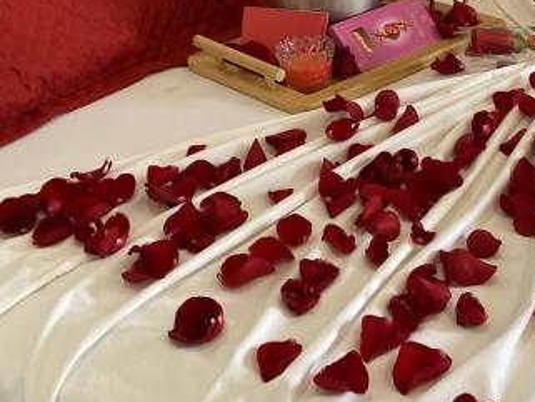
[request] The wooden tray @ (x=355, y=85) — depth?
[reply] 201.8 centimeters
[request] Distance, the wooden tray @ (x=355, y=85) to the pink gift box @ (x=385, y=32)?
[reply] 14.0 centimeters
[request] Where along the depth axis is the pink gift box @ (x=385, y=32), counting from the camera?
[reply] 212.7 centimeters
